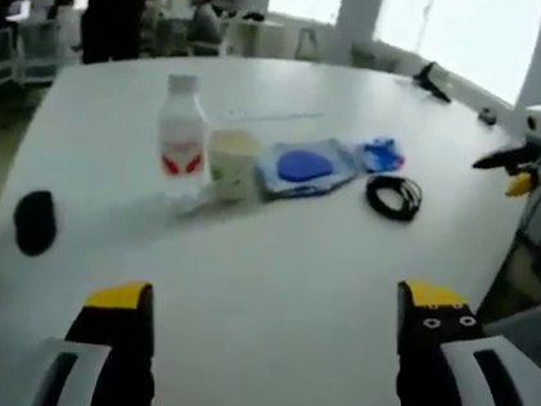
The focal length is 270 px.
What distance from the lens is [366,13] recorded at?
2.474 metres

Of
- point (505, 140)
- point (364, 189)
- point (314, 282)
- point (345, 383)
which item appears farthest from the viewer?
point (505, 140)

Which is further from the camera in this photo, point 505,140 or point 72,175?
point 505,140

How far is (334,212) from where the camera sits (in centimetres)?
40.2

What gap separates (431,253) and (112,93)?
781 mm

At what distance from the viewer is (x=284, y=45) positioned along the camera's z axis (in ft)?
10.671

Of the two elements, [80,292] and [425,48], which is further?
[425,48]

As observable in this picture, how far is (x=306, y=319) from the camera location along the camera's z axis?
26.6cm

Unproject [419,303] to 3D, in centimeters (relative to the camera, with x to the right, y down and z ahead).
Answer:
(5.9, 4.2, 9.3)

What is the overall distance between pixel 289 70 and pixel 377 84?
48.7 centimetres

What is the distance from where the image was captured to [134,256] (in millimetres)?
279

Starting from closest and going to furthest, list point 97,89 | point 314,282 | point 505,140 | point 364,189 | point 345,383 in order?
1. point 345,383
2. point 314,282
3. point 364,189
4. point 97,89
5. point 505,140

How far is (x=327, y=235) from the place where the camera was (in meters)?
0.363

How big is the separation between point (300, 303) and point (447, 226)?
0.327 m

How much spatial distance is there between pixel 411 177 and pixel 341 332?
399mm

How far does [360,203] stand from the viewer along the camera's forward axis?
1.412 ft

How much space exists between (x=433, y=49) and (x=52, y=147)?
9.586ft

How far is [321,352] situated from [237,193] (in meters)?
0.229

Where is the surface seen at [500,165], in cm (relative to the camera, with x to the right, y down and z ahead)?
(41.3, -5.2, 35.9)

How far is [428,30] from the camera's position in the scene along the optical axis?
77.22 inches

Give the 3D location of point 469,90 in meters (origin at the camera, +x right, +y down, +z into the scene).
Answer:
(1.770, -0.931, 1.790)

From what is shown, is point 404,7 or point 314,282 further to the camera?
point 404,7

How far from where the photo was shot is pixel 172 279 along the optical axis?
27.1 cm
